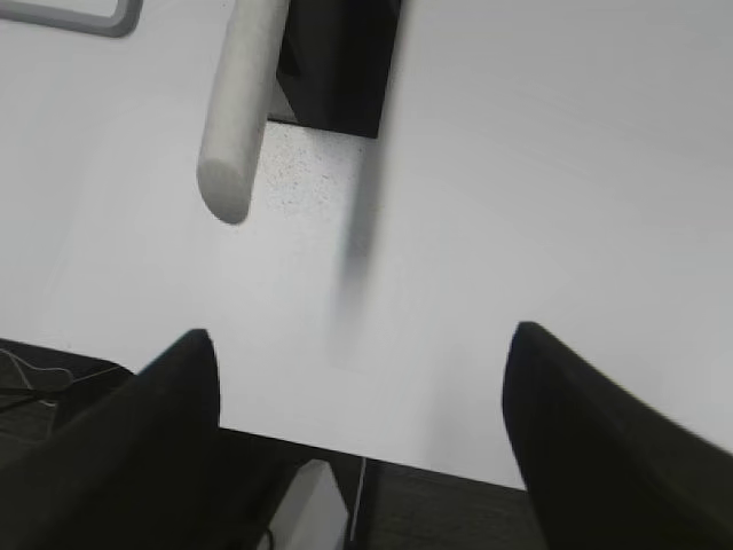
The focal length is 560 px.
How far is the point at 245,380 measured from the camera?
0.33 meters

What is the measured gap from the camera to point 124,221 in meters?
0.35

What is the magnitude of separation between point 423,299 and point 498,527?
2.987ft

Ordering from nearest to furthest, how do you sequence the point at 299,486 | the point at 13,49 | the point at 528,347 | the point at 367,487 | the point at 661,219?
the point at 528,347 → the point at 661,219 → the point at 13,49 → the point at 299,486 → the point at 367,487

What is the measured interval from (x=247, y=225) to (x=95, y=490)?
281 mm

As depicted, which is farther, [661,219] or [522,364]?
[661,219]

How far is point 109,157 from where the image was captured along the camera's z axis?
351 mm

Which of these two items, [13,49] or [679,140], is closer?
[679,140]

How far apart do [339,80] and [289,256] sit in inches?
4.34

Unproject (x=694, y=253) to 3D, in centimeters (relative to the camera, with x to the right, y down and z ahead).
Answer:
(18.7, 0.0, 32.6)

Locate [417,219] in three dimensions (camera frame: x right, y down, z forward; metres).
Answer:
(0.029, -0.021, 0.337)

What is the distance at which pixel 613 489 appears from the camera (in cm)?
7.7

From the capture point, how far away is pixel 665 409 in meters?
0.32

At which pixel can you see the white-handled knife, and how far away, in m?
(242, 115), 0.197 m

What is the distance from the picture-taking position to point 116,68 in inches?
14.06

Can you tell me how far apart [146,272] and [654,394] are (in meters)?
0.30

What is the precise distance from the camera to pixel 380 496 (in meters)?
1.09

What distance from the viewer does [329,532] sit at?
0.97 metres
